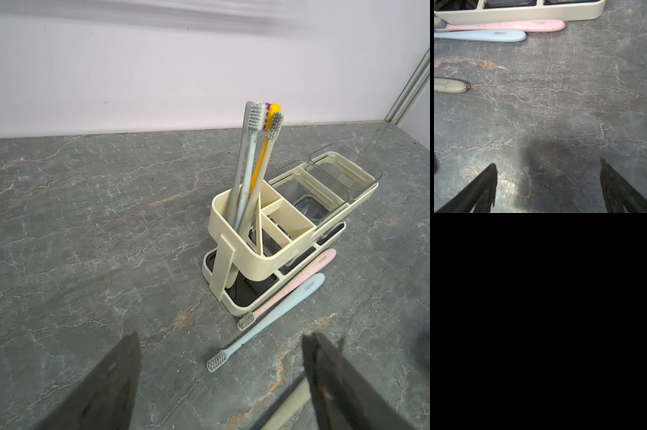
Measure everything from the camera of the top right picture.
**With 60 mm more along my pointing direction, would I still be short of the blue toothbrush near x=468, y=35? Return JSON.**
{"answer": true}

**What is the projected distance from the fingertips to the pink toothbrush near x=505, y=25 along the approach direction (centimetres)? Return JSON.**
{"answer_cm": 11.8}

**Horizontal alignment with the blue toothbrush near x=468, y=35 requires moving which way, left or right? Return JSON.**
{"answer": "left"}

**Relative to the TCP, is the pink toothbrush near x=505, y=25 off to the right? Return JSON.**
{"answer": false}

